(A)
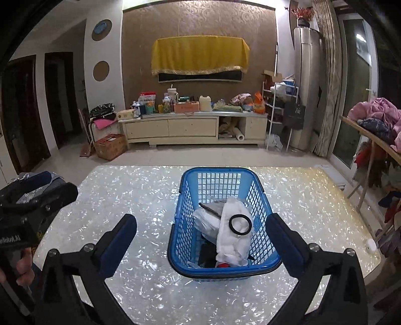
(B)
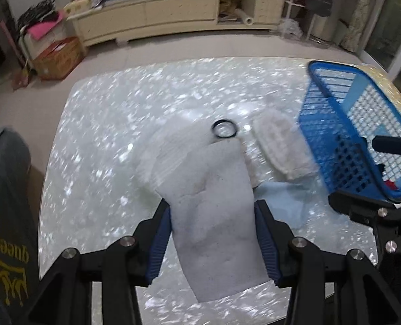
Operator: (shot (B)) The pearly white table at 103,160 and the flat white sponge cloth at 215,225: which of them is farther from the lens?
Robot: The pearly white table.
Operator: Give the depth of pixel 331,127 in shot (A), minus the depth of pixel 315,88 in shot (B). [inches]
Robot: 43.4 in.
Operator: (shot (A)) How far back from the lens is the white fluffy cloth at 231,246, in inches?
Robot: 9.4 in.
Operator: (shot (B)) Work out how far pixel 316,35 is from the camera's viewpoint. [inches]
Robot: 56.5 in.
